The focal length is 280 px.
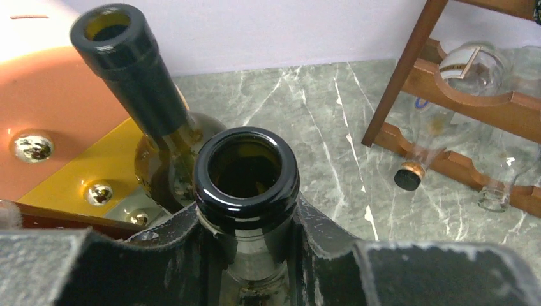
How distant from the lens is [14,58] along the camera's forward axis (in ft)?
0.53

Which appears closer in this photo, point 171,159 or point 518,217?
point 171,159

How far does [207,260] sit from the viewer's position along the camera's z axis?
0.08 m

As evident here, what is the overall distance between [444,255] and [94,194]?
26.5 centimetres

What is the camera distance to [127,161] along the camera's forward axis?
254 mm

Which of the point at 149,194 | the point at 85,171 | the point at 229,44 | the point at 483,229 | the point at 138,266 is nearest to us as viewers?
the point at 138,266

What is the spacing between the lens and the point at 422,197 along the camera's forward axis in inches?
14.46

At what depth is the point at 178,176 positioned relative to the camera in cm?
17.5

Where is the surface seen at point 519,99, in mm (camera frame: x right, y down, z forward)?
(234, -52, 255)

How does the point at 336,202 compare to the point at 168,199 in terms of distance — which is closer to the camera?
the point at 168,199

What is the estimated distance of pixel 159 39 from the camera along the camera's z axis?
44.4 cm

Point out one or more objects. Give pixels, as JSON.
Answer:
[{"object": "dark green glass wine bottle", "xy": [245, 207]}]

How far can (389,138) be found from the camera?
38.3cm

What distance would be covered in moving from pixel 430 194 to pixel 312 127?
0.623 ft

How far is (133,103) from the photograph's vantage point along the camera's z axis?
12.9cm

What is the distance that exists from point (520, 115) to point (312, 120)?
247 mm

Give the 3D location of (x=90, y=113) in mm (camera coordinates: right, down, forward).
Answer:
(-134, -31, 204)
